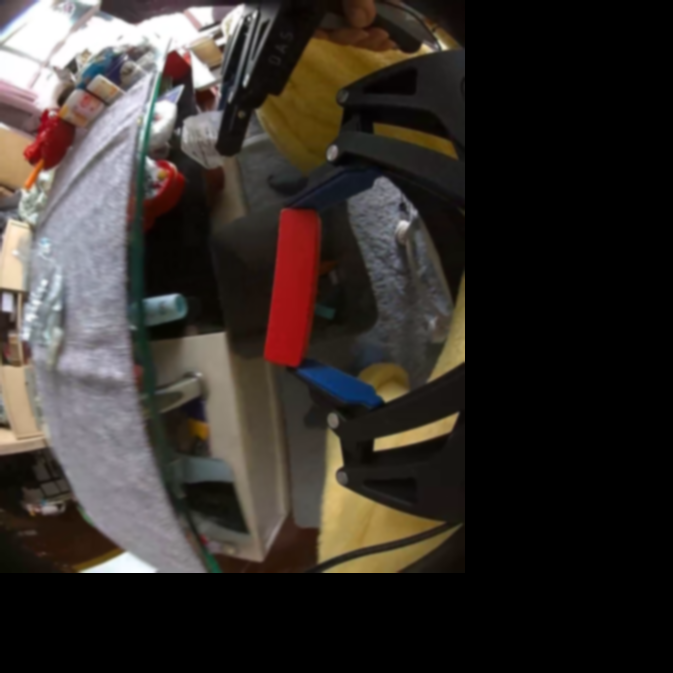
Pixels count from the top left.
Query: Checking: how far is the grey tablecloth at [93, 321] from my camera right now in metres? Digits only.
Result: 0.181
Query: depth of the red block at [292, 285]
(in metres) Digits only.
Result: 0.102
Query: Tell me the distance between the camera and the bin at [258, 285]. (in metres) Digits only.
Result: 0.280
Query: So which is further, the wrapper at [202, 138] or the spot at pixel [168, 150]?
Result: spot at pixel [168, 150]
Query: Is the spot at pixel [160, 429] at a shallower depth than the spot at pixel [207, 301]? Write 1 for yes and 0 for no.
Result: 1
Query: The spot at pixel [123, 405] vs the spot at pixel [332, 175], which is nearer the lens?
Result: spot at pixel [332, 175]
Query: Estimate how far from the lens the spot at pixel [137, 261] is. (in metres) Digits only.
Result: 0.171
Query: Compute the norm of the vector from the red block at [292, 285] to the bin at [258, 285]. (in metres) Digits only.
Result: 0.178
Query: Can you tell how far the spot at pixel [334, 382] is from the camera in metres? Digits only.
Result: 0.079
